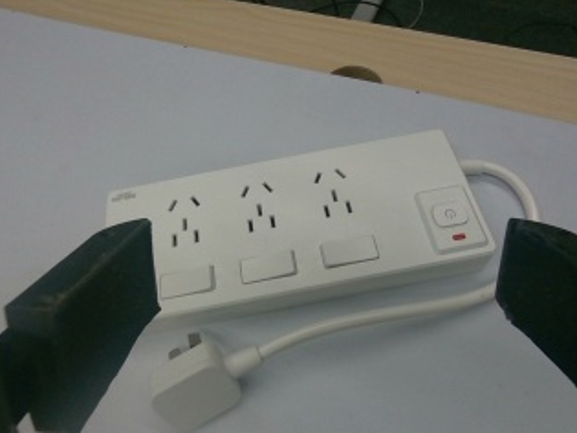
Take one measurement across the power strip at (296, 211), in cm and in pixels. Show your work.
Real size ≈ 8.7 cm
Endpoints: (286, 158), (313, 300)
Size in the image = √((313 − 286)² + (300 − 158)²) = 145 px
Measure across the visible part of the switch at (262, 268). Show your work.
Real size ≈ 2.7 cm
Endpoints: (243, 272), (293, 262)
Size in the image = √((293 − 243)² + (272 − 262)²) = 51 px
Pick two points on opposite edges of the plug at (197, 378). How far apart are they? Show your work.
Real size ≈ 3.5 cm
Endpoints: (154, 404), (224, 363)
Size in the image = √((224 − 154)² + (404 − 363)²) = 81 px
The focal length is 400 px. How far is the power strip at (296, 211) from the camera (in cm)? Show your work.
Depth = focal length × real size ÷ size in the image = 400 × 8.7 ÷ 145 = 24.0 cm
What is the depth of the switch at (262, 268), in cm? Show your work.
Depth = focal length × real size ÷ size in the image = 400 × 2.7 ÷ 51 = 21.2 cm
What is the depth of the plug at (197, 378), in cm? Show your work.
Depth = focal length × real size ÷ size in the image = 400 × 3.5 ÷ 81 = 17.3 cm
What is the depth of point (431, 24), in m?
1.210
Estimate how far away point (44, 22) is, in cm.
38.3
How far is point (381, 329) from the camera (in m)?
0.216
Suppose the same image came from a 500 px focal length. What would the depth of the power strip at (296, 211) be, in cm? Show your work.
Depth = focal length × real size ÷ size in the image = 500 × 8.7 ÷ 145 = 30.0 cm
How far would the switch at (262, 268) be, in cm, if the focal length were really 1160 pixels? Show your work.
Depth = focal length × real size ÷ size in the image = 1160 × 2.7 ÷ 51 = 61.4 cm
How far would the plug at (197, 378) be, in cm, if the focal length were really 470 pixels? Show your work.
Depth = focal length × real size ÷ size in the image = 470 × 3.5 ÷ 81 = 20.3 cm
